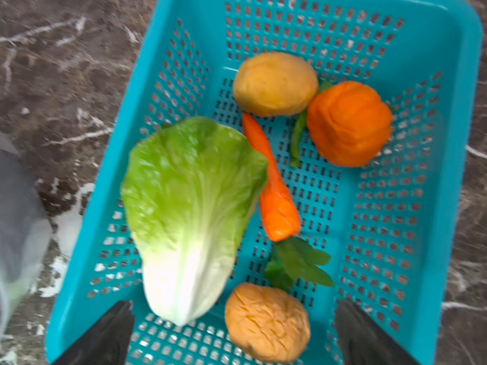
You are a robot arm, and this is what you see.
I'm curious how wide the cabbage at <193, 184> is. 10.7 centimetres.
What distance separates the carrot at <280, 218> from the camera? 23.9 centimetres.
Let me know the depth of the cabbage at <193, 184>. 17.9 centimetres.
